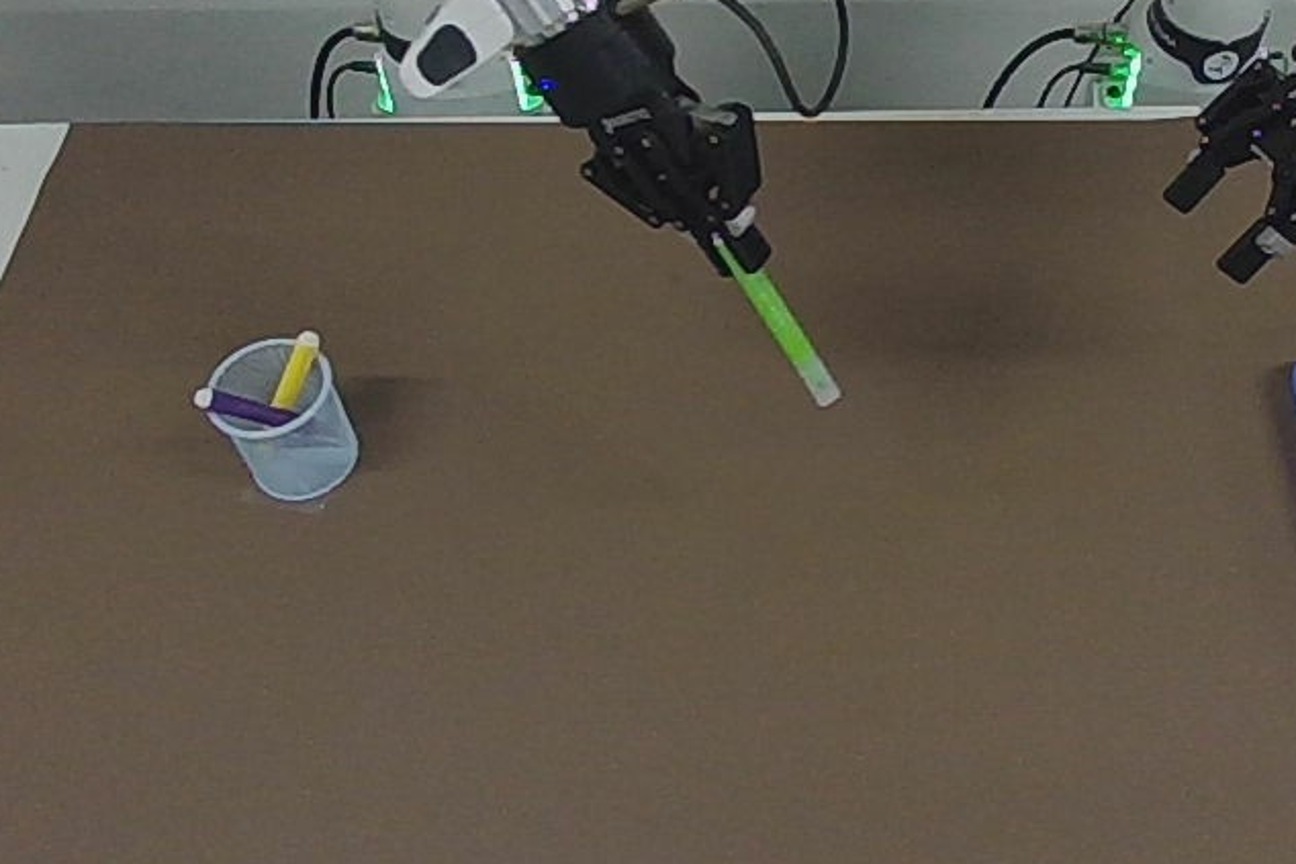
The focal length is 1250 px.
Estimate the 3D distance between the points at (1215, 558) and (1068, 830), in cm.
24.4
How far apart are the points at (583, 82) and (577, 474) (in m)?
0.440
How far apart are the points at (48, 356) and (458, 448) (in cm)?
37.0
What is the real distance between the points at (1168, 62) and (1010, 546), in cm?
63.4
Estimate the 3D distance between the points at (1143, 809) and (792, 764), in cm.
24.4
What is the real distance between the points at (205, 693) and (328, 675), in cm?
8.5
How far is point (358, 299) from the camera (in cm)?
110.2
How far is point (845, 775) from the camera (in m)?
0.872
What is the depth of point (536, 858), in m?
0.838
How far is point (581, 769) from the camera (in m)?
0.871
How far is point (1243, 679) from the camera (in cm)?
91.8
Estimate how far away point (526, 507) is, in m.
0.989
